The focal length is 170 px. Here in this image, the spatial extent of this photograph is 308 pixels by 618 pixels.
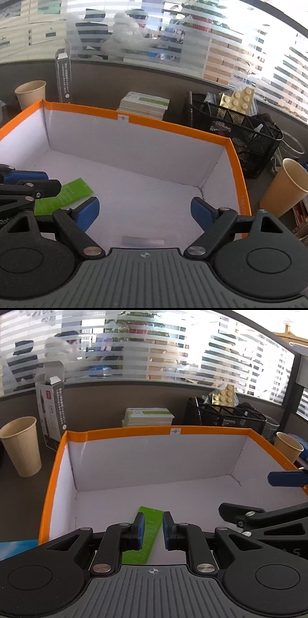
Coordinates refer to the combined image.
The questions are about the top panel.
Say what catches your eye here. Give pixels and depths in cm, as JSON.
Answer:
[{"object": "box", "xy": [174, 126], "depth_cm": 21.9}, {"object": "green packet", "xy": [72, 190], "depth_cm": 22.5}]

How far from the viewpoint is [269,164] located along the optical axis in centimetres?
36.9

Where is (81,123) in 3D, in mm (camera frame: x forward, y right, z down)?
(239, -105, -45)

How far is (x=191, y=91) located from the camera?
35.1 cm

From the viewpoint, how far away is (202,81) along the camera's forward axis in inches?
13.22

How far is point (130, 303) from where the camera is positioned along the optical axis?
0.107 ft

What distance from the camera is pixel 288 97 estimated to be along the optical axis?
30.9 centimetres

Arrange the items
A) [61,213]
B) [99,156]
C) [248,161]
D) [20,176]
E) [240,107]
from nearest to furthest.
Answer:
[61,213]
[20,176]
[99,156]
[248,161]
[240,107]

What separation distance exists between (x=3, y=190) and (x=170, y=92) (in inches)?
13.60

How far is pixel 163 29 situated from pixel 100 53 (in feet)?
0.493

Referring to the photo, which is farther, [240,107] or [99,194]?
[240,107]

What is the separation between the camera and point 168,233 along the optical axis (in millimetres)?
214

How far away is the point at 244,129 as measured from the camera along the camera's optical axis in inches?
10.62

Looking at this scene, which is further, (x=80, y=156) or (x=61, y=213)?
(x=80, y=156)

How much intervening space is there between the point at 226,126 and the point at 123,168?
18.4 cm

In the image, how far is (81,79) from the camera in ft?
1.221

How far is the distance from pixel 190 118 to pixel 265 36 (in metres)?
0.249

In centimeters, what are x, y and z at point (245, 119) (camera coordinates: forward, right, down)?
(31.9, 18.5, -7.0)
